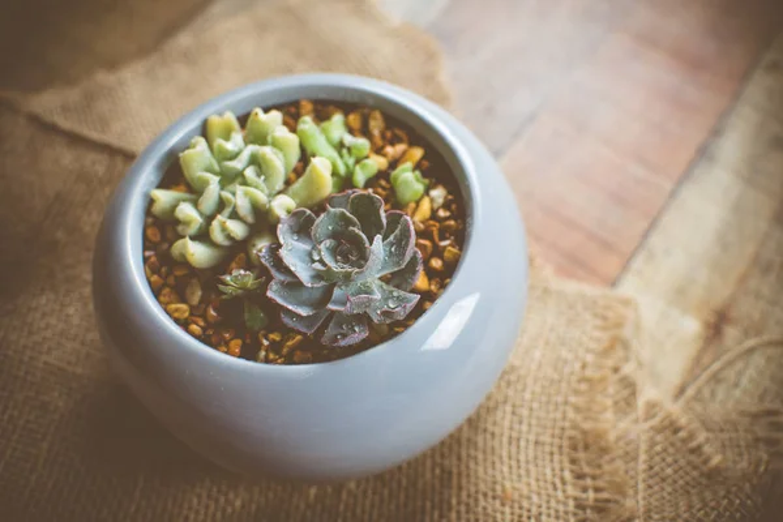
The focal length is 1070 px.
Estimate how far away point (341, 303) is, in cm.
33.5
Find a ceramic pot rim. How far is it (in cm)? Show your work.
Position in the image: (278, 95)
Edge pixels: (122, 249), (450, 132)
Span in pixels = sqrt((450 - 122)^2 + (249 - 132)^2) = 348 px
Actual span ≈ 12.2 cm
Distance = focal length * actual span / span in pixels = 1070 * 12.2 / 348 = 37.5 cm
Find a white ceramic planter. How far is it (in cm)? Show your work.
Position in the image: (337, 392)
Edge pixels: (114, 360), (525, 282)
Span in pixels = sqrt((525 - 114)^2 + (360 - 282)^2) = 418 px
Actual span ≈ 13.5 cm
Distance = focal length * actual span / span in pixels = 1070 * 13.5 / 418 = 34.6 cm
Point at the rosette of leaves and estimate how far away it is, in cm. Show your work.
Position in the image: (343, 268)
Edge pixels: (270, 299), (415, 235)
Span in pixels = sqrt((415 - 270)^2 + (299 - 235)^2) = 158 px
Actual span ≈ 5.0 cm
Distance = focal length * actual span / span in pixels = 1070 * 5.0 / 158 = 33.9 cm
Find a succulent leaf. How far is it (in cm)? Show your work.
Position in the image: (398, 244)
Edge pixels: (389, 273), (406, 215)
Span in pixels = sqrt((406 - 389)^2 + (273 - 215)^2) = 60 px
Actual span ≈ 1.9 cm
Distance = focal length * actual span / span in pixels = 1070 * 1.9 / 60 = 33.9 cm
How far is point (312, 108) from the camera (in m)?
0.394
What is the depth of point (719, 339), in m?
0.481
